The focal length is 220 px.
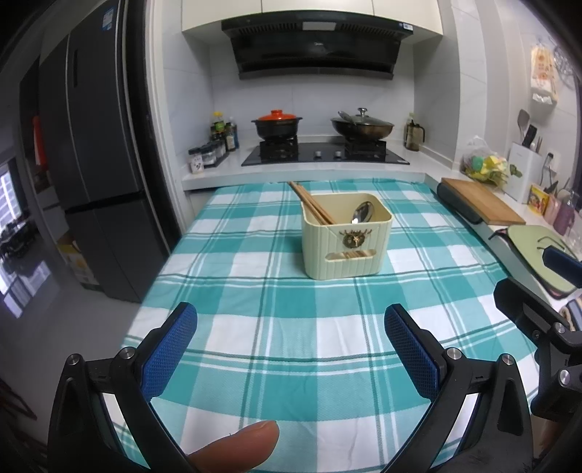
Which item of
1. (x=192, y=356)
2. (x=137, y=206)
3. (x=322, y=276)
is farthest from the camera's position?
(x=137, y=206)

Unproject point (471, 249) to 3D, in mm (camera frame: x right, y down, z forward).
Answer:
(488, 24, 456)

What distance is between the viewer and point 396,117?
1.14 m

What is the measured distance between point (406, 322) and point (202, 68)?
1.38 metres

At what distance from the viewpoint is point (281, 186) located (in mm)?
818

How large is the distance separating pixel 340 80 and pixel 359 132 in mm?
475

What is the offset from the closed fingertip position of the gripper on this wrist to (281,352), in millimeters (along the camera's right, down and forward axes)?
(-11, 132, 175)

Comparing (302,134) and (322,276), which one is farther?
(302,134)

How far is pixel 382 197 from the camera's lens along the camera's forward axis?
71.8cm

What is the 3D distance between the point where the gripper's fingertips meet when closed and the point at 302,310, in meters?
0.25

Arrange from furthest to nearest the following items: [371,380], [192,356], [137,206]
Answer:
[137,206]
[192,356]
[371,380]

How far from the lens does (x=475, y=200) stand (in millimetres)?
517

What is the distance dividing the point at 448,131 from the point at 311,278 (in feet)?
3.40

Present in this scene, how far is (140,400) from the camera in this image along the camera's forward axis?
4.3 cm

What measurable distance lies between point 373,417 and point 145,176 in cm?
101.0

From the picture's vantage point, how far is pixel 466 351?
250mm

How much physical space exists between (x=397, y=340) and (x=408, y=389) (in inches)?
9.50

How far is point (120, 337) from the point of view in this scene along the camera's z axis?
3.385 ft

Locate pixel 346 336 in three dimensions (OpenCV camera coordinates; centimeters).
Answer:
(8.9, 14.8, 32.0)

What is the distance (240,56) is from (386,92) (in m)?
0.87

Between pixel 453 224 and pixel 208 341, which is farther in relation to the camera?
pixel 453 224

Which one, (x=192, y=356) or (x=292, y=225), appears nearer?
(x=192, y=356)

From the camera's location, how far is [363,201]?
1.524 feet

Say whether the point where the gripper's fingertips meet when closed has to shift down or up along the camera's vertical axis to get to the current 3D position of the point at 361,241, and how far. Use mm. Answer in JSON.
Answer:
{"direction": "up", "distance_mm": 34}

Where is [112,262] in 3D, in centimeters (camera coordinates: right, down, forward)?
(-106.8, 13.3, 105.0)

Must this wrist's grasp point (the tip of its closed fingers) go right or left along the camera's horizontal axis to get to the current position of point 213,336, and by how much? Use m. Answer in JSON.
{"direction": "left", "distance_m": 0.124}

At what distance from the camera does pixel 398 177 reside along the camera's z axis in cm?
80.4
